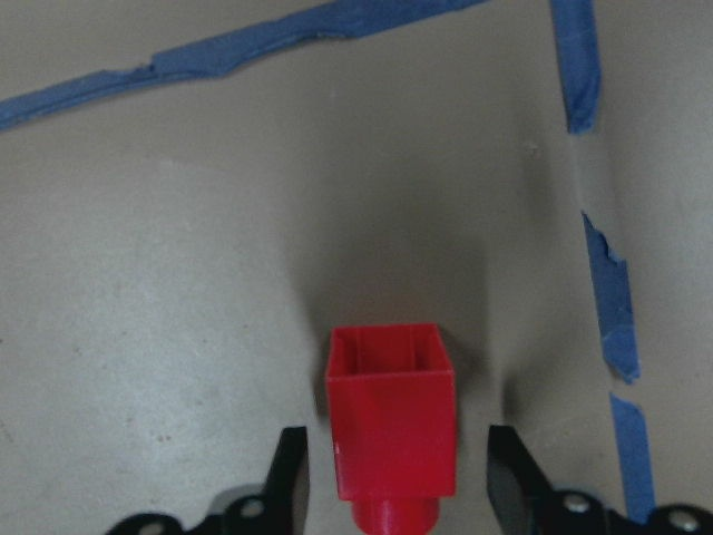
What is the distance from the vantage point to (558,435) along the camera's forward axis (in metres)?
0.165

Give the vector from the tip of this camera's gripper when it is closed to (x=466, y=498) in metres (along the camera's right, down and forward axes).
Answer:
(0.024, 0.019, 0.012)

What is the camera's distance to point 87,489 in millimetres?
171

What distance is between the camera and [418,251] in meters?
0.148

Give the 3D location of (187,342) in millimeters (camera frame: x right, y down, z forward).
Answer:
(-51, 23, 156)

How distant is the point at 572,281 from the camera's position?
0.150 meters

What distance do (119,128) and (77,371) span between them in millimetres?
76

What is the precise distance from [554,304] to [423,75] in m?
0.075

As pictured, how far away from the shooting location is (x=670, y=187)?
143mm

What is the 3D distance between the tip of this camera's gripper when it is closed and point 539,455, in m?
0.047

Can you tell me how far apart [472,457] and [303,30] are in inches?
5.38

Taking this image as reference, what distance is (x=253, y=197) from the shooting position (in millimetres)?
144

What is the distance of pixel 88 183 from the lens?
0.468 ft

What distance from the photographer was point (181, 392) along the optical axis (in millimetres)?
161

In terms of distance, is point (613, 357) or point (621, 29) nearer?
point (621, 29)

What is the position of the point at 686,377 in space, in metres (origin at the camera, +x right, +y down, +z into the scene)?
(0.101, 0.034, 0.159)

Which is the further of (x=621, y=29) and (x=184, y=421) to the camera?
(x=184, y=421)

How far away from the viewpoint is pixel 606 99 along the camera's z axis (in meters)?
0.136

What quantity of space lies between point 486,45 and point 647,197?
2.42 inches

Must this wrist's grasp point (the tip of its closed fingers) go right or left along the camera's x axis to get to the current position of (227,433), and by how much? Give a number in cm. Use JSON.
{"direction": "left", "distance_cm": 5.3}

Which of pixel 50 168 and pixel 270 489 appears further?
pixel 50 168

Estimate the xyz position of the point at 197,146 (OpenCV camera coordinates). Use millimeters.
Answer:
(-43, -33, 140)

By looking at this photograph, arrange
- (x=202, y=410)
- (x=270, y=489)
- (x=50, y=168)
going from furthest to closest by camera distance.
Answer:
(x=202, y=410), (x=50, y=168), (x=270, y=489)

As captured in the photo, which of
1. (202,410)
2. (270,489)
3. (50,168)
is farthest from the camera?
(202,410)

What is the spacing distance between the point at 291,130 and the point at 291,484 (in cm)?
8.9

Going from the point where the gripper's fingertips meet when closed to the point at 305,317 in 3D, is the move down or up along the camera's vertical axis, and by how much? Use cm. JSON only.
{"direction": "up", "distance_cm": 4.3}

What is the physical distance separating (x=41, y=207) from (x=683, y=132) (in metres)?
0.177
